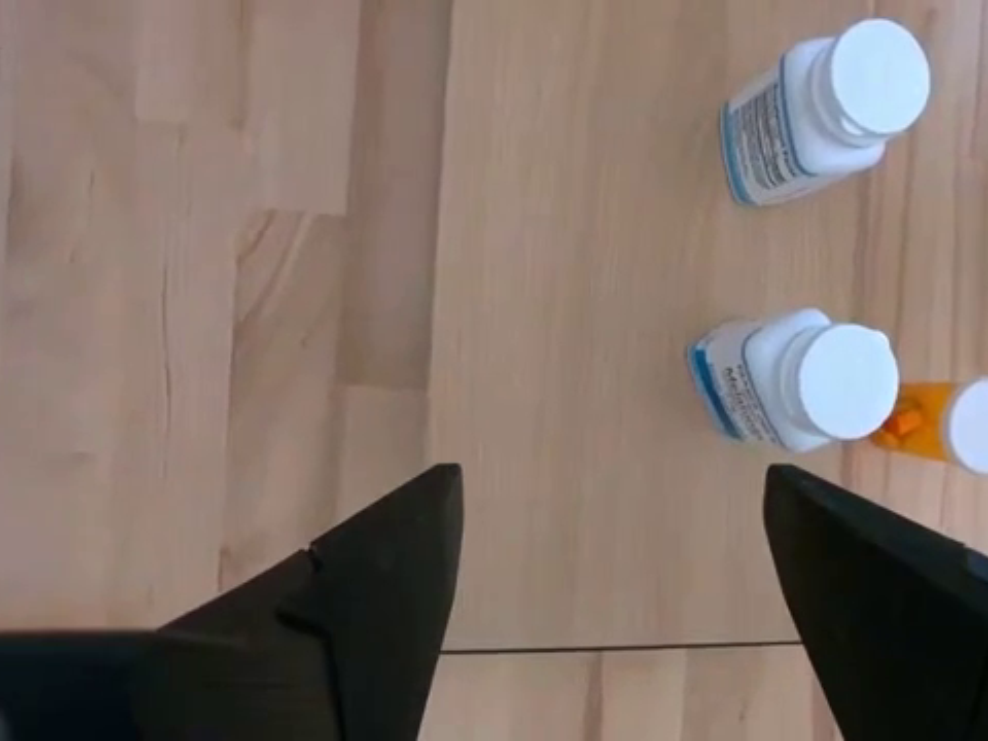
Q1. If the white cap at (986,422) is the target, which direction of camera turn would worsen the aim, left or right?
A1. Left.

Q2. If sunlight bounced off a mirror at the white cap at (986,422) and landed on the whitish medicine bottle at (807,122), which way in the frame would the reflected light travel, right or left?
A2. Left.

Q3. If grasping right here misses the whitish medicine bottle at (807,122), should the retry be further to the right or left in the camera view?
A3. Right.

